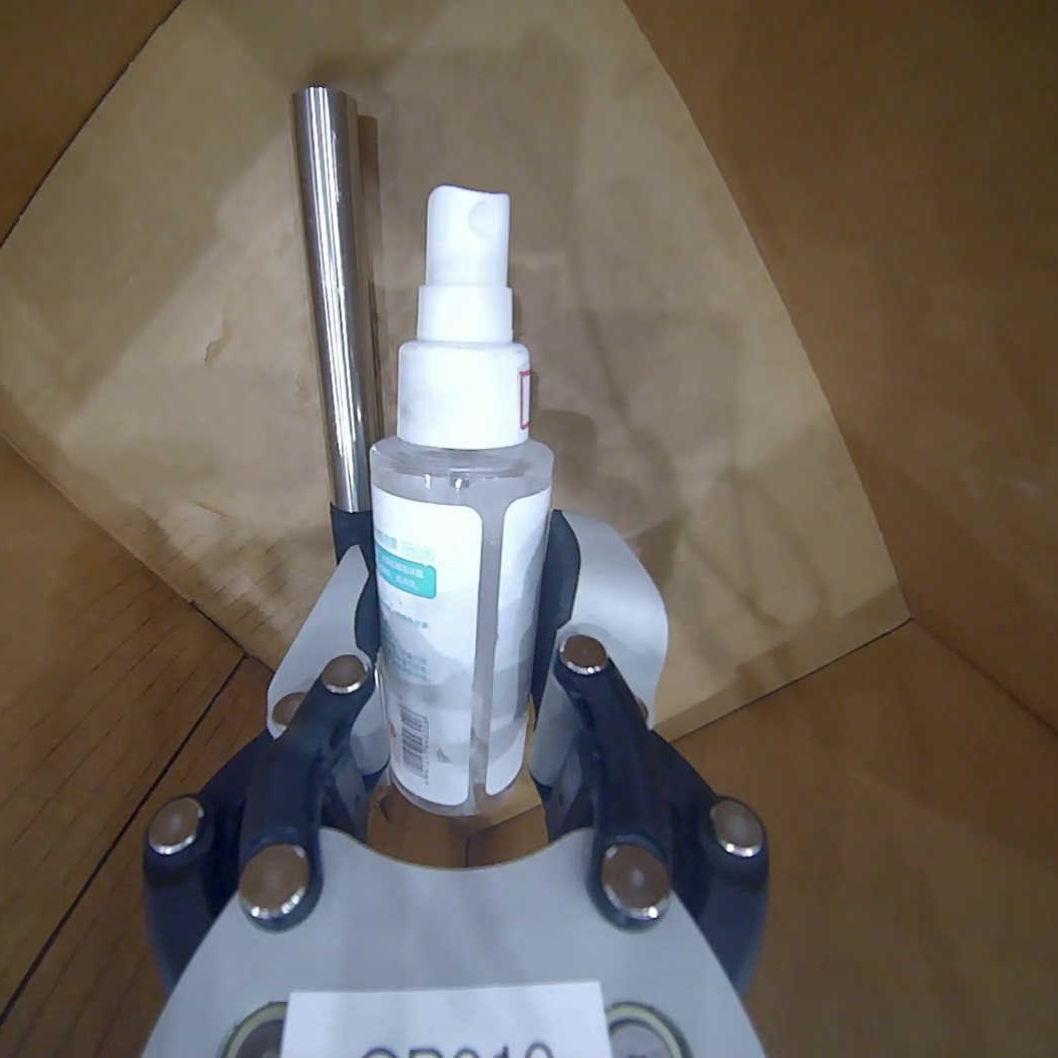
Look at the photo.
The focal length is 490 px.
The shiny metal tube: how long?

About 0.111 metres

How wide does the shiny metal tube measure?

About 0.018 metres

